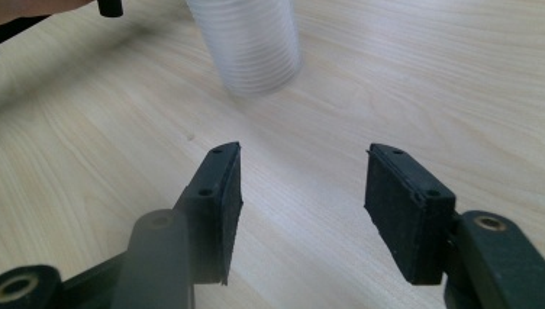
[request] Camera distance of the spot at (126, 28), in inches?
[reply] 14.9 inches.
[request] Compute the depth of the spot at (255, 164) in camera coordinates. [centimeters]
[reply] 20.5 centimeters.
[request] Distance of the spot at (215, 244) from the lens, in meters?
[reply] 0.075 meters.
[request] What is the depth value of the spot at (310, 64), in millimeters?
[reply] 255 millimeters.
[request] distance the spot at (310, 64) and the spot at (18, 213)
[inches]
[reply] 9.6 inches.
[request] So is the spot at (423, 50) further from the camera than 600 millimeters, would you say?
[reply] No.
